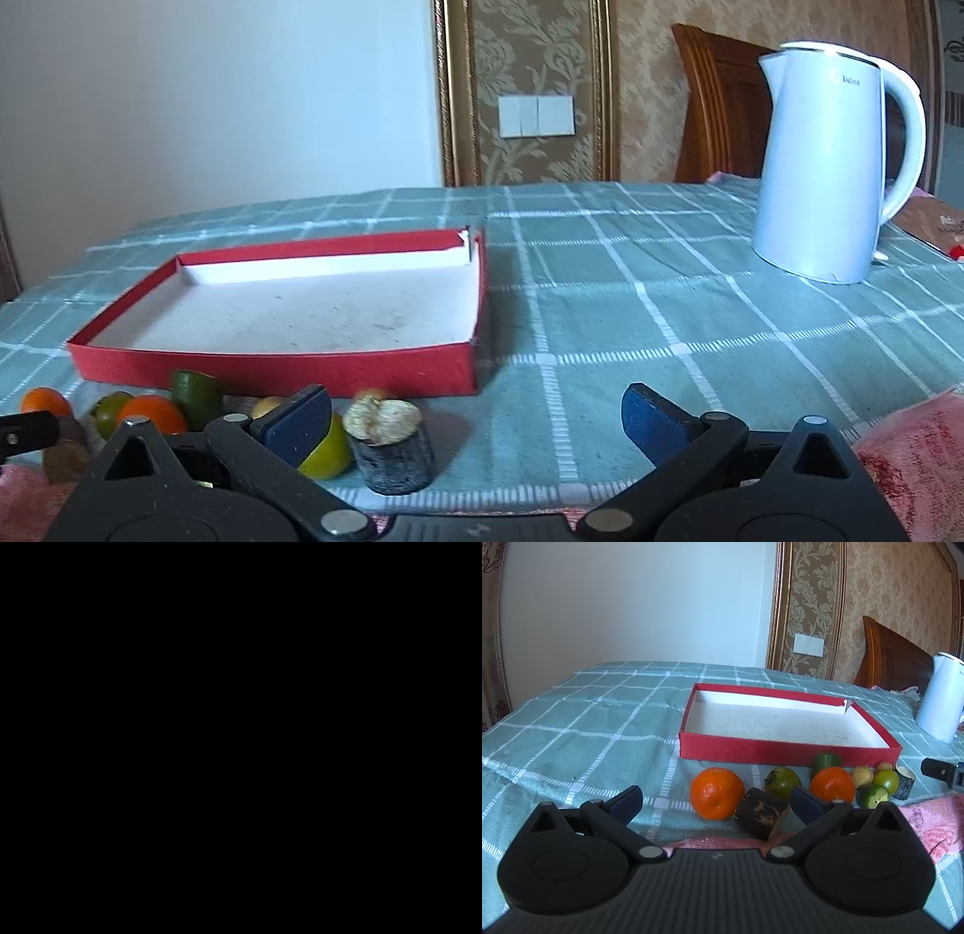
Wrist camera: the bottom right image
Input: Find the depth of the teal checked cloth at (581, 734).
Output: 10.7 inches
Input: Width across the big orange at (716, 794), please.
Output: 1.6 inches
Input: What's the distance from my viewpoint to the dark green chunk at (827, 760)?
Output: 8.1 inches
Input: Of the yellowish small fruit at (861, 776) and the big orange at (716, 794), which one is farther from the camera?
Output: The yellowish small fruit
Input: Estimate the camera's range to the green tomato at (783, 782).
Output: 7.3 inches
